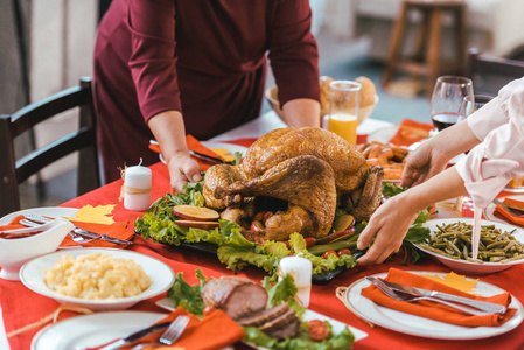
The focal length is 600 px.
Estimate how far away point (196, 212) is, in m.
1.640
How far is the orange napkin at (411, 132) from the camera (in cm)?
261.7
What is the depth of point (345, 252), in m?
1.543
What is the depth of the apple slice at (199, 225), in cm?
160.2
